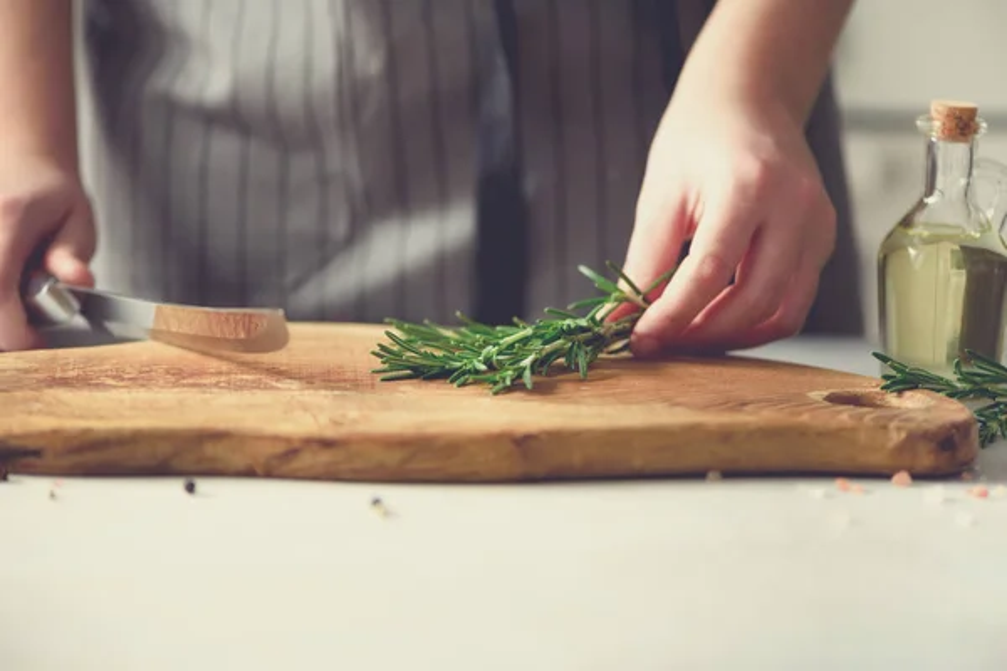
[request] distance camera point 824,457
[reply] Close to 83.7 centimetres.
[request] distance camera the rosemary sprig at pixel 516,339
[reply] Close to 92.5 centimetres.
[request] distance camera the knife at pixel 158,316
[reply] Close to 96.1 centimetres.
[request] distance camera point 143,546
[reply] Close to 75.5 centimetres.
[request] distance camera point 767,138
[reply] Close to 100.6 centimetres.
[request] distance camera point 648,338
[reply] Close to 96.0 centimetres.
